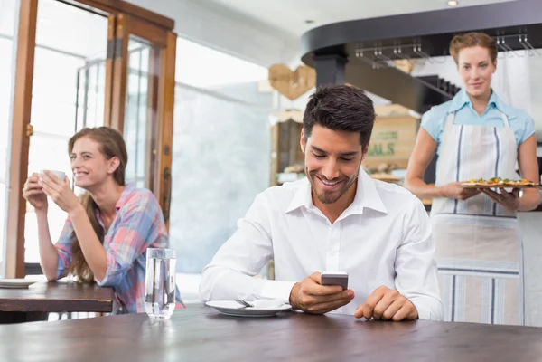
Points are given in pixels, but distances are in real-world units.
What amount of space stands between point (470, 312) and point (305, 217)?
1461mm

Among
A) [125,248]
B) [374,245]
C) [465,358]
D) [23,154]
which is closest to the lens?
[465,358]

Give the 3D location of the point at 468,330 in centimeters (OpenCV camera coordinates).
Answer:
(41, 31, 148)

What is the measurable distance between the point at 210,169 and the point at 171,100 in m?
4.58

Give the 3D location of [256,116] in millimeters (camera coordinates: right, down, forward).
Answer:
(-201, -872, 9742)

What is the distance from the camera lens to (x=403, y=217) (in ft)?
6.73

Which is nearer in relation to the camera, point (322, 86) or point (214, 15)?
point (322, 86)

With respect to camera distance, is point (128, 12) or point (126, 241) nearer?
point (126, 241)

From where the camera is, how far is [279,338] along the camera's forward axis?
4.30 feet

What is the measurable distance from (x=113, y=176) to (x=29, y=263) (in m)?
1.34

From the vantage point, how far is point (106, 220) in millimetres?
3086

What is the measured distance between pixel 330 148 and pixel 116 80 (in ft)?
10.1

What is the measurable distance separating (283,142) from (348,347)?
7.60 m

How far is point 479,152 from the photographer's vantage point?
3217 mm

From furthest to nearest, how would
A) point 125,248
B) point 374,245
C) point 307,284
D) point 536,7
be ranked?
point 536,7, point 125,248, point 374,245, point 307,284

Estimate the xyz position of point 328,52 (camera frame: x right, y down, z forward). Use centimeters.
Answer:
(32, -71, 400)

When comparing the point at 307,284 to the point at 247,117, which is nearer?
the point at 307,284

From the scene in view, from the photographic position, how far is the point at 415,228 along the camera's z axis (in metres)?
2.04

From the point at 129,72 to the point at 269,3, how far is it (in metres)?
3.37

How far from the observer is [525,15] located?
3359mm

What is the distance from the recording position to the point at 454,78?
5027mm

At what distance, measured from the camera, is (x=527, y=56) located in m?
4.07

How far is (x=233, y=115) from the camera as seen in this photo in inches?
377
